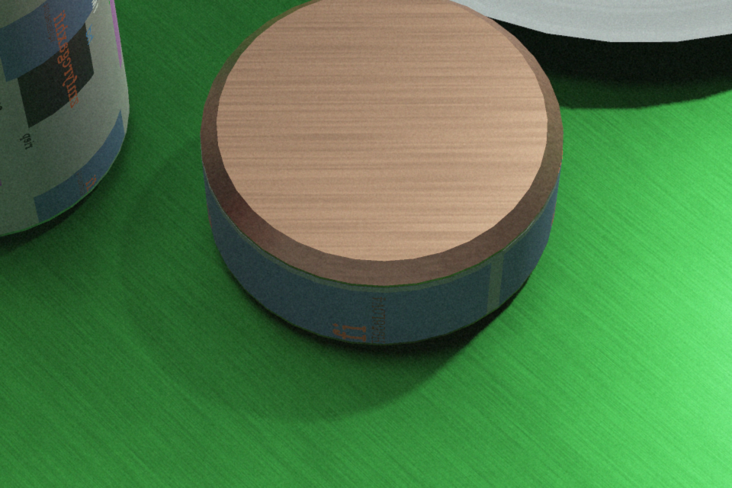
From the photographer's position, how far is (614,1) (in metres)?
0.544

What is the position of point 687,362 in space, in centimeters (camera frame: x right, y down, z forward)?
(7.6, 2.8, 50.4)

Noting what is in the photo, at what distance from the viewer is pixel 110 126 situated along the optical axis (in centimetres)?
51.8

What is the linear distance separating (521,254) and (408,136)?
3.8 cm

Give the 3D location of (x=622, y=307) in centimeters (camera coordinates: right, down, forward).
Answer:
(6.1, 1.5, 51.2)

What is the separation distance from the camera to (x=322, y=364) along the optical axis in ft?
1.651

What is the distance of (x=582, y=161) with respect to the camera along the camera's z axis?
1.753 ft

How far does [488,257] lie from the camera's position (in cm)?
48.3

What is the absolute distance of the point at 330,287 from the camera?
1.582 feet

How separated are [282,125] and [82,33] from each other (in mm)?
51

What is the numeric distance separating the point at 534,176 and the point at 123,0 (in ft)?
0.440

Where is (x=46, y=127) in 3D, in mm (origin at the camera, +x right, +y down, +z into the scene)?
(-73, -27, 491)

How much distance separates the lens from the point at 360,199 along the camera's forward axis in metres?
0.486

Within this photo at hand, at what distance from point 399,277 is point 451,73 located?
0.056m

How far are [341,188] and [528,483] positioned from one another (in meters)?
0.079

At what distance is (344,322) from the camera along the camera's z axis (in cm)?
49.4

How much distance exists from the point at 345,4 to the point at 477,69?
37mm

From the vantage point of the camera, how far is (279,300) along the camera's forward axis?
499mm
